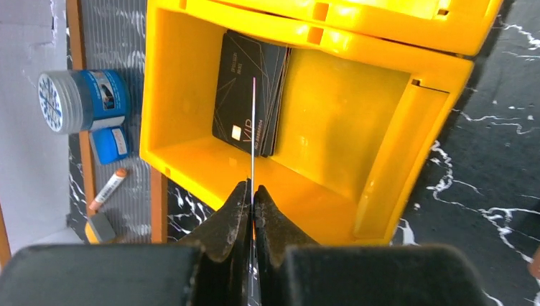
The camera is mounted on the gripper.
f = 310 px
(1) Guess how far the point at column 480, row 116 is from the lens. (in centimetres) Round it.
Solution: 17 centimetres
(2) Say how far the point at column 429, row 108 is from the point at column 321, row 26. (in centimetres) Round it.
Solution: 7 centimetres
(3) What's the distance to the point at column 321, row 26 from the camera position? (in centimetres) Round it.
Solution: 13 centimetres
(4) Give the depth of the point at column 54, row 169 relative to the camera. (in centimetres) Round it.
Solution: 53 centimetres
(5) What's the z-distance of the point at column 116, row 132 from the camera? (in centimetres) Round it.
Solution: 35 centimetres
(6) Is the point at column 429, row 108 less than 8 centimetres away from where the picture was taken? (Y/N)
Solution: N
